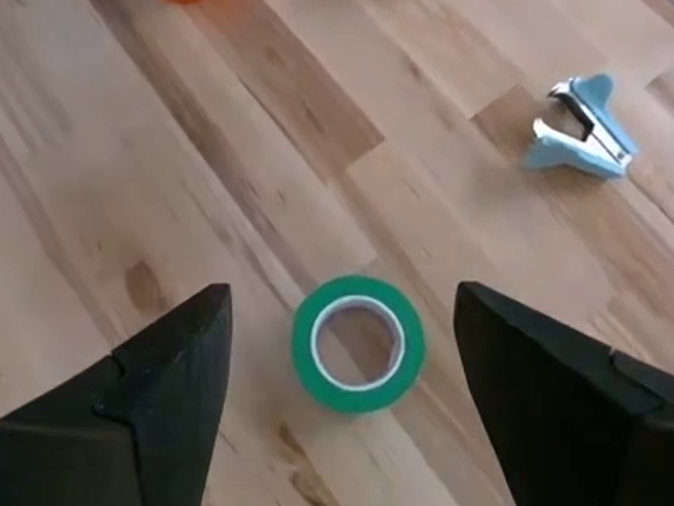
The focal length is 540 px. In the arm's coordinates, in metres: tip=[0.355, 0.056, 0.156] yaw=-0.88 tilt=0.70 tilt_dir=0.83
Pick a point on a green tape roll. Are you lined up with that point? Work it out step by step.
Green tape roll: at (357, 348)
Going straight down, the gripper lands at: (361, 359)
Offset right in the image ≈ -0.002 m
Offset up in the image ≈ 0.005 m
Image right, in the arm's axes = (cos(yaw), sin(yaw)) = (cos(-0.88), sin(-0.88)) = (0.637, -0.771)
Image up, in the arm's axes = (-sin(yaw), cos(yaw)) = (0.771, 0.637)
Move = offset right × image right + offset up × image up = -0.002 × (0.637, -0.771) + 0.005 × (0.771, 0.637) = (0.003, 0.005) m
New position = tip + move = (0.355, 0.056) + (0.003, 0.005) = (0.358, 0.061) m
Length of the move = √(0.003² + 0.005²) = 0.006 m
Lined up (within 0.02 m)? 0.006 < 0.02, so yes
